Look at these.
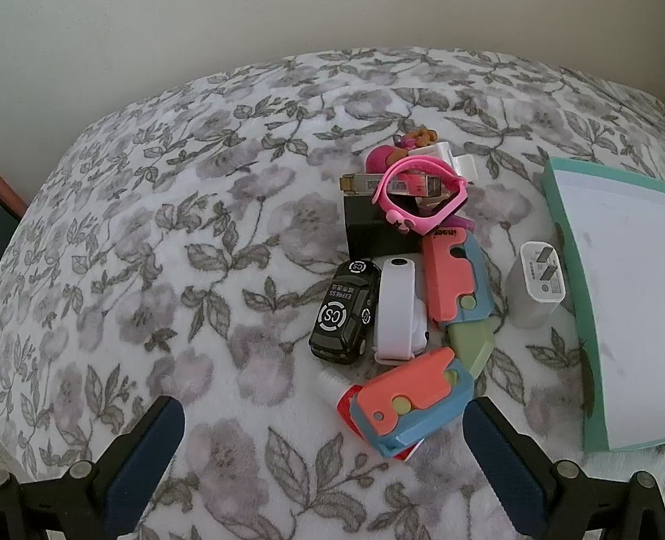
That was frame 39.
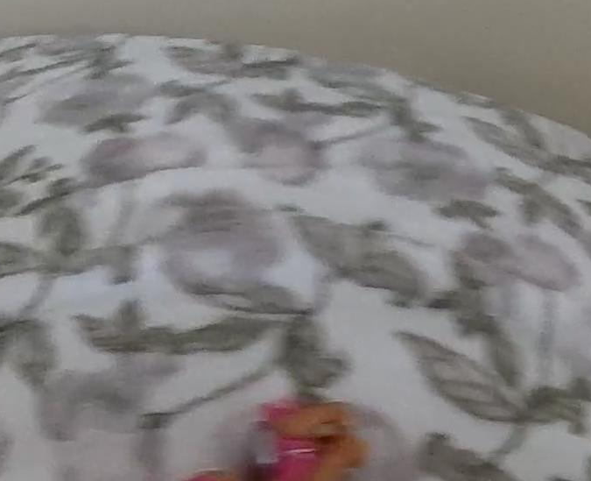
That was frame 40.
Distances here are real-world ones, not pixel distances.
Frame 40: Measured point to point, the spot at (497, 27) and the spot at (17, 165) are thirty-four centimetres apart.
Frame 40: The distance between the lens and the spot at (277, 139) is thirty-one centimetres.
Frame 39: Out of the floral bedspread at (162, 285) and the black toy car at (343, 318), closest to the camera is the black toy car.
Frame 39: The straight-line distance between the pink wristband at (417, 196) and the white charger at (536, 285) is nine centimetres.
